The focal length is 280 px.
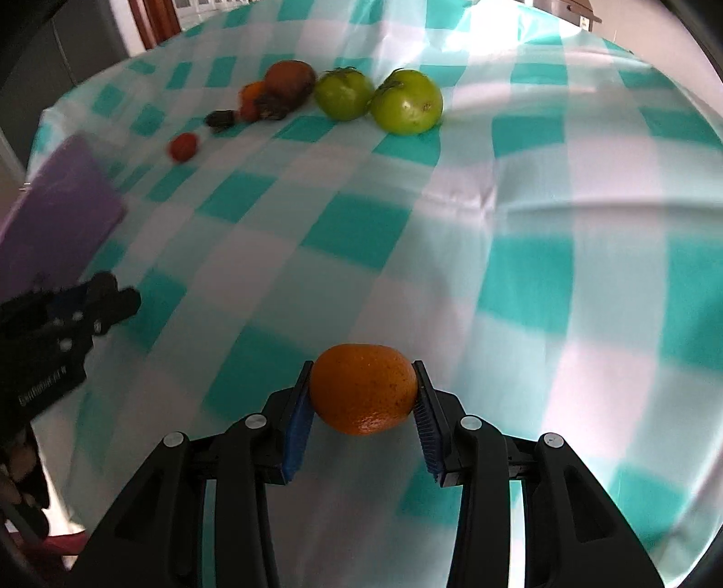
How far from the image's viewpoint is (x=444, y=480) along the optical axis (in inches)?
2.45

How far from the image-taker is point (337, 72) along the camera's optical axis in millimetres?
217

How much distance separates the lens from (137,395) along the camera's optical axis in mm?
139

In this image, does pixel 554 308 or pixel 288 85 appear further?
pixel 288 85

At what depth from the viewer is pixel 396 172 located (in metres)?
0.208

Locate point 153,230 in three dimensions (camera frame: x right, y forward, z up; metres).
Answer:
(-0.198, 0.209, 0.062)

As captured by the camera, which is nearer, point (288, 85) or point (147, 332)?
point (147, 332)

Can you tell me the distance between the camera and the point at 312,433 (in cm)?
13.0

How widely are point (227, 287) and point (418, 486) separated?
16.3 centimetres

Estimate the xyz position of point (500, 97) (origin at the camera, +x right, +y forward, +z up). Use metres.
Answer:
(0.116, 0.173, 0.166)

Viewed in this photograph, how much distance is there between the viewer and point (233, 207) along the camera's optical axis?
20.6 centimetres

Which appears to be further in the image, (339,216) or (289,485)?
(339,216)

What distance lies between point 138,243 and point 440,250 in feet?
0.874

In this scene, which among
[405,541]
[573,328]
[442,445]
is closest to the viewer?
[442,445]

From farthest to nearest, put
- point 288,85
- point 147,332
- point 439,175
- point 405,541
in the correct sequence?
point 288,85 → point 439,175 → point 147,332 → point 405,541

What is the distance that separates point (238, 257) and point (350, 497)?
16.4 centimetres

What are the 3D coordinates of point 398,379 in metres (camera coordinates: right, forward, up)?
(0.014, 0.099, -0.031)

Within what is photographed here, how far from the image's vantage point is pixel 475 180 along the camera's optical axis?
180mm

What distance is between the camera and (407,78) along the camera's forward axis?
7.71 inches

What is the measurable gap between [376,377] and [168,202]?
26.7cm

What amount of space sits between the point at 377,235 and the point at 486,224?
7.4 cm

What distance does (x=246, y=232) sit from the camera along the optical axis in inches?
7.53

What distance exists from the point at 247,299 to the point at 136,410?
116 mm
